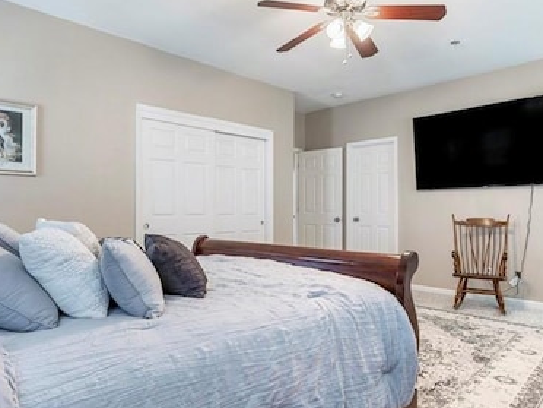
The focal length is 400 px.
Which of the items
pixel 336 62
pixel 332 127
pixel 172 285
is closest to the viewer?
pixel 172 285

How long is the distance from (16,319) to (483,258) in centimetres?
477

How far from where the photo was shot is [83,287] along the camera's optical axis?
1.27 m

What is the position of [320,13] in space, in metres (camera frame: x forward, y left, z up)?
(3.31, -0.40, 1.57)

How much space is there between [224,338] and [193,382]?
0.16m

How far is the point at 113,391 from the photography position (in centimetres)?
88

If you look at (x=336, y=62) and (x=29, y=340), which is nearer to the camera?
(x=29, y=340)

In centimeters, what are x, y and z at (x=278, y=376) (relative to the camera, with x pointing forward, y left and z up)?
(120, -2, -52)

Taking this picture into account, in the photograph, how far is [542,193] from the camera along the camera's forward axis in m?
4.41

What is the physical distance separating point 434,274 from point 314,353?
4.32 m

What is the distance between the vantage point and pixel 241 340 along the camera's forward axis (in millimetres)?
1161

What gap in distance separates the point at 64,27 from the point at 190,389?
340cm

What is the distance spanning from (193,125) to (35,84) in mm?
1525

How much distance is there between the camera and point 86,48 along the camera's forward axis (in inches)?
136

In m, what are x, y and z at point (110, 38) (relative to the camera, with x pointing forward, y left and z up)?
(3.59, 1.48, 1.50)

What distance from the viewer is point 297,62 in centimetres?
436

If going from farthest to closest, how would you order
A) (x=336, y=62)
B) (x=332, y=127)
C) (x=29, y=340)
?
1. (x=332, y=127)
2. (x=336, y=62)
3. (x=29, y=340)

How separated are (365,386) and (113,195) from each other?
2890 mm

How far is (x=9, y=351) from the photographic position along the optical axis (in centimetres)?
93

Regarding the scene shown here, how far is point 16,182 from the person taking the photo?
3.04m

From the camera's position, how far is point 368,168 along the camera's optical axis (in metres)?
5.78

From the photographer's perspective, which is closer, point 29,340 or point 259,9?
point 29,340

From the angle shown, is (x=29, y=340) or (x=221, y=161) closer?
(x=29, y=340)
